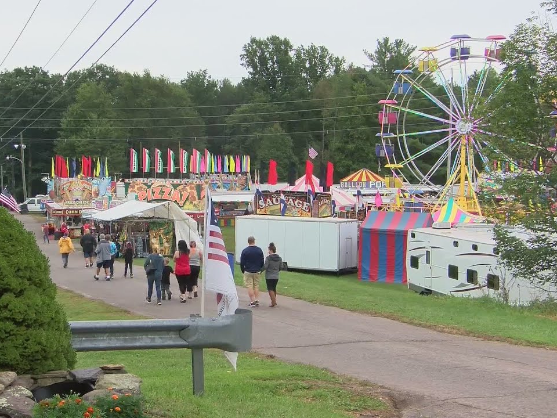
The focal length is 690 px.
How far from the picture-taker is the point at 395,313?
15.6 metres

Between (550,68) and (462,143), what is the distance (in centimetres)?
1848

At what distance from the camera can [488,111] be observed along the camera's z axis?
1954 centimetres

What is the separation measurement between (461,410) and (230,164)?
62.8m

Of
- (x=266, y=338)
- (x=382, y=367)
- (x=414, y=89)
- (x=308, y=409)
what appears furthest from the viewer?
(x=414, y=89)

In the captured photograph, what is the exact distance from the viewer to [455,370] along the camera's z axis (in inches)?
376

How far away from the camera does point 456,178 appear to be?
3631cm

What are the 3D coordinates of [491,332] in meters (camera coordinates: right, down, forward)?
(3.94, 2.30, 12.90)

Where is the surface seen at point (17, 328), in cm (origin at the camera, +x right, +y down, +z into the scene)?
(-204, 93, 530)

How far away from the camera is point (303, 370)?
29.8 ft

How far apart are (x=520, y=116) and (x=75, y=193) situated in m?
39.9

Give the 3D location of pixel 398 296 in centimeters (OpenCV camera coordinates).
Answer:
(347, 255, 2010)

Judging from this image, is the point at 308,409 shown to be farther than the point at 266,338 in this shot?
No

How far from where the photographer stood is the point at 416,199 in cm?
4688

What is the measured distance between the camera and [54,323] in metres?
5.55

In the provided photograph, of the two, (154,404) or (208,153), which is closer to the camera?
(154,404)

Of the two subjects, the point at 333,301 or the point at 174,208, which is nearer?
the point at 333,301

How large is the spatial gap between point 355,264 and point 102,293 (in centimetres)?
1277

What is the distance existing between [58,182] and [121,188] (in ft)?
25.8

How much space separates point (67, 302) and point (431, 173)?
81.6ft

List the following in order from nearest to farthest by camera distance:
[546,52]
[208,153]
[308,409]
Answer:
[308,409]
[546,52]
[208,153]

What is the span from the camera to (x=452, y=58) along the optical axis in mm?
35674

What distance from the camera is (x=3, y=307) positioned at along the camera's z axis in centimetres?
534
